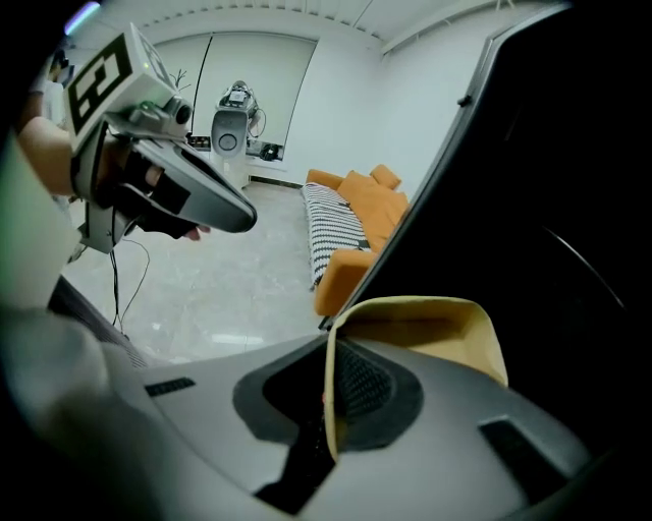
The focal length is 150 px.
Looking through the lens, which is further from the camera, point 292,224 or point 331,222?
point 292,224

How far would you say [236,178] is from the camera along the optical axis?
1626 millimetres

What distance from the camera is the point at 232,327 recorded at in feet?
2.216

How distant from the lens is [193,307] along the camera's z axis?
2.131ft

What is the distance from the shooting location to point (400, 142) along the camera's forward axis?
1.158m

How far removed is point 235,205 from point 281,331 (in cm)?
82.1

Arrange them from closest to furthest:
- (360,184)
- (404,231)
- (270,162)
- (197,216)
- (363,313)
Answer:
(197,216)
(363,313)
(404,231)
(360,184)
(270,162)

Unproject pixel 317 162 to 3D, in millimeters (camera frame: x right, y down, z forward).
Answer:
(-214, -1578, 2305)

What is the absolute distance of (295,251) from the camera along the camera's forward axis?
1.307 meters

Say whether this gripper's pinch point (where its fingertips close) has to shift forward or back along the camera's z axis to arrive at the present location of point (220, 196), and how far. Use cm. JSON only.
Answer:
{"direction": "back", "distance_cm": 2.1}

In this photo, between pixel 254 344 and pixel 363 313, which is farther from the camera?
pixel 254 344

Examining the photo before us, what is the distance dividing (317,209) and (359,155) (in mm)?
1390

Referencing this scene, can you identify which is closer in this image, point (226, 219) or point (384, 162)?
point (226, 219)

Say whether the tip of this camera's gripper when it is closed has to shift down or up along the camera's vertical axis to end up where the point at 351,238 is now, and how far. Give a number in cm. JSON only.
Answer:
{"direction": "up", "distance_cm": 17.3}

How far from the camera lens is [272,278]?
1014 millimetres

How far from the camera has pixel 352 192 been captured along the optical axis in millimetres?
1498

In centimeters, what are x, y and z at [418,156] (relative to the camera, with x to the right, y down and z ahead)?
(68.7, -79.0, 97.3)

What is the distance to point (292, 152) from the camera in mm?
2163

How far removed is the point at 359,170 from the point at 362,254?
1.814 meters

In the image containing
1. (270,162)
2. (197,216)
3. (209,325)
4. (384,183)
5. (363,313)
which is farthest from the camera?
(270,162)

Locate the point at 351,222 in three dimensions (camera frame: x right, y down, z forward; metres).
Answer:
(0.173, -0.277, 1.194)

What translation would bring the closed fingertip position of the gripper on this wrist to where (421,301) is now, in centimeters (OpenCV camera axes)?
(8.6, -1.4, 1.3)

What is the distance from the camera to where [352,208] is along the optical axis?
56.21 inches

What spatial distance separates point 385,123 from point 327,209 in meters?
1.331

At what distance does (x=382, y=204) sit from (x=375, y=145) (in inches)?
45.13

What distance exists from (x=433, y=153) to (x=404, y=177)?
0.311 m

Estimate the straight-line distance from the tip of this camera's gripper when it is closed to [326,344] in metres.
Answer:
0.014
